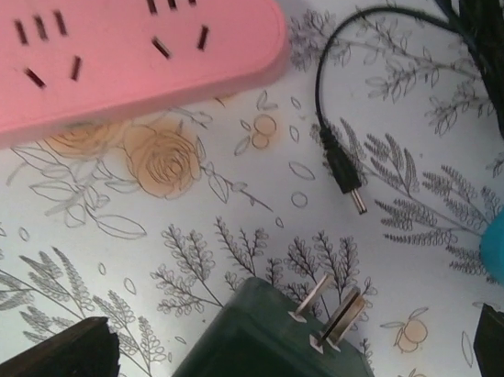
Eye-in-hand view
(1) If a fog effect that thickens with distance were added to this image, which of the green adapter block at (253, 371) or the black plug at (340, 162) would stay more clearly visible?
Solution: The green adapter block
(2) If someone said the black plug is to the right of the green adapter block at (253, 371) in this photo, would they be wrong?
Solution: No
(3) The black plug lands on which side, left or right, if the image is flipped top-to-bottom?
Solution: Right
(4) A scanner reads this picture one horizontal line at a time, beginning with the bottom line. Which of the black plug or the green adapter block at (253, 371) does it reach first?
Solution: The green adapter block
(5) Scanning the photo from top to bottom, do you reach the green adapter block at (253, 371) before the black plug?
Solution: No
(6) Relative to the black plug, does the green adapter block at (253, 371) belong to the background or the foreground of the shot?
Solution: The foreground
